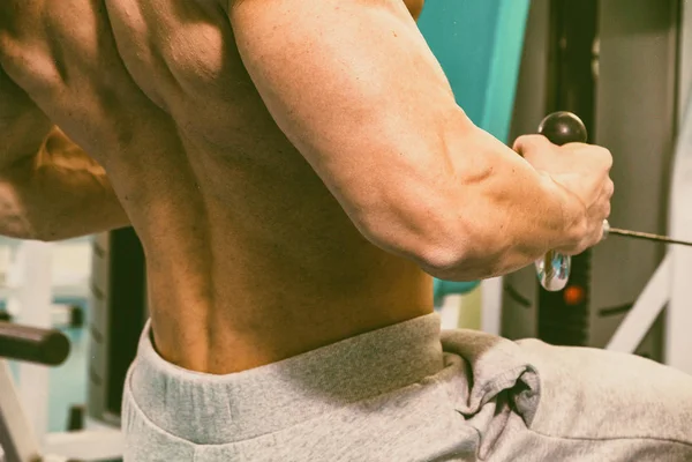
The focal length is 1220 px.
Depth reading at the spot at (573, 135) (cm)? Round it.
112 cm

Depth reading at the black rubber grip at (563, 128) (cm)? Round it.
112 cm

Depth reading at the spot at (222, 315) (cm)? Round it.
108 cm

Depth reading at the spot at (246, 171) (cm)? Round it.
103 cm

